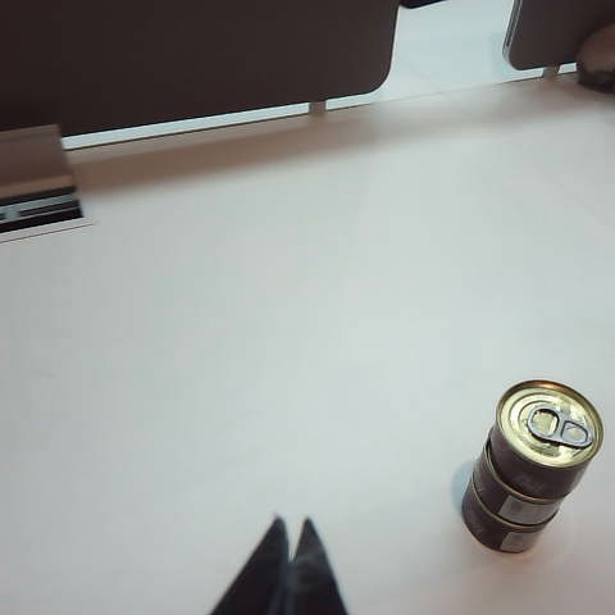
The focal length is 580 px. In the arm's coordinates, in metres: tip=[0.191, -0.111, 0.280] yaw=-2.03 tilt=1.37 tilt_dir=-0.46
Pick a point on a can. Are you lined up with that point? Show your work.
Can: pixel (547, 432)
Going straight down, the gripper lands: below the image
Gap right in the image ≈ 0.114 m
Gap up in the image ≈ 0.146 m
Image right, in the arm's axes = (cos(yaw), sin(yaw)) = (cos(-2.03), sin(-2.03)) = (-0.443, -0.896)
Image up, in the arm's axes = (-sin(yaw), cos(yaw)) = (0.896, -0.443)
Move = gap right × image right + gap up × image up = 0.114 × (-0.443, -0.896) + 0.146 × (0.896, -0.443) = (0.080, -0.167) m
New position = tip + move = (0.191, -0.111) + (0.080, -0.167) = (0.271, -0.278) m
Distance to move = √(0.080² + (-0.167)²) = 0.185 m
Lined up (within 0.02 m)? 0.185 ≥ 0.02, so no
